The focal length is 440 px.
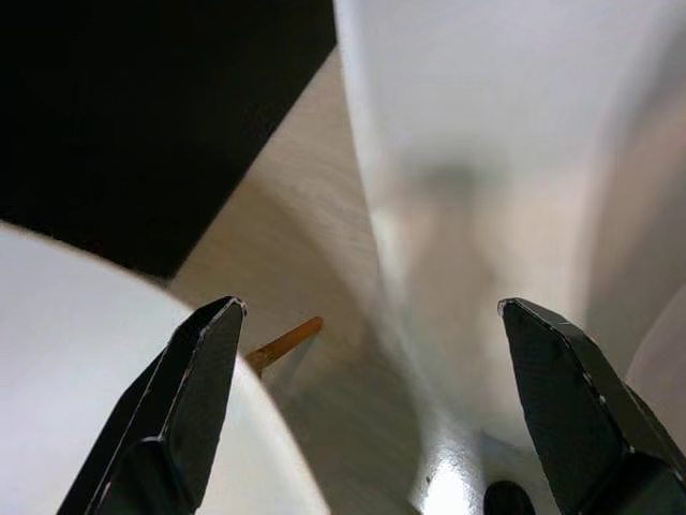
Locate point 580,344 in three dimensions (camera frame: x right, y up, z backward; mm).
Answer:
(45, -17, -84)

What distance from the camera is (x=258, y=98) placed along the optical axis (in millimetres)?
816

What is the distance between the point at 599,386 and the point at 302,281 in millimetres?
763

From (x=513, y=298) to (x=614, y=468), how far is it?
0.053 m

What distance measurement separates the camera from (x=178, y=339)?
0.275ft

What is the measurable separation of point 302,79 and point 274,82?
0.201 feet

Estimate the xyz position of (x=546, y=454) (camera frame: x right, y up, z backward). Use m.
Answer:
(0.041, -0.041, -0.089)

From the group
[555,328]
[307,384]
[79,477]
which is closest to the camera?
[79,477]

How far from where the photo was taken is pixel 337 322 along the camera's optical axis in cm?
81.3

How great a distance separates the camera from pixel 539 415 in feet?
0.304

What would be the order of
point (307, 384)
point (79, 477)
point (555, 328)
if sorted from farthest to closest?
point (307, 384), point (555, 328), point (79, 477)

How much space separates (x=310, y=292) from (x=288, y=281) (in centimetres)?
4.7

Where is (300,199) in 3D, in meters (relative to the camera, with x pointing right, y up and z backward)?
(-0.093, 0.115, -0.877)

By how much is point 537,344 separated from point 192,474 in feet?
0.251

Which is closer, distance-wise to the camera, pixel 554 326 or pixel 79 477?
pixel 79 477

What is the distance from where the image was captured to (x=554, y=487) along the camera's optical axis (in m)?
0.086

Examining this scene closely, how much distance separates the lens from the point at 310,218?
33.79 inches

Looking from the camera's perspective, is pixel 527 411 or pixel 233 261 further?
pixel 233 261

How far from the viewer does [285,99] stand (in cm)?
85.6

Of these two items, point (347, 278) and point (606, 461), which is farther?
point (347, 278)

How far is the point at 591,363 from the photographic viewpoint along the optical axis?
0.261 feet

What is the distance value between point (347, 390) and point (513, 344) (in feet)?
2.407

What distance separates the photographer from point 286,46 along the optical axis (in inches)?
31.37
